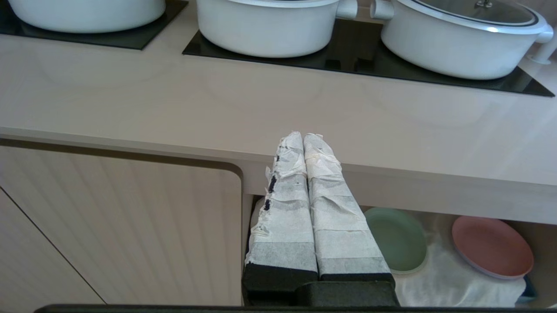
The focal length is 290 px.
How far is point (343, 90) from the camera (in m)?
0.533
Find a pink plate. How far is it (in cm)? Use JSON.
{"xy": [491, 246], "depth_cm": 79.7}
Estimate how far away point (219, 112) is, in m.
0.449
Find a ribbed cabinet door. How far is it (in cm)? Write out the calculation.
Location: (122, 225)
Endpoints: (35, 222), (240, 242)
Apparent size = sqrt((240 - 35)^2 + (242 - 222)^2) = 206 px
Real size: about 40.3 cm
Depth = focal length * real size / apparent size = 290 * 40.3 / 206 = 56.7 cm
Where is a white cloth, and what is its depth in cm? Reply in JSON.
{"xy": [448, 282], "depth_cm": 73.6}
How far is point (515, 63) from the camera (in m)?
0.616
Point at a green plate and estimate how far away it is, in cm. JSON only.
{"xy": [397, 239], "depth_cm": 79.5}
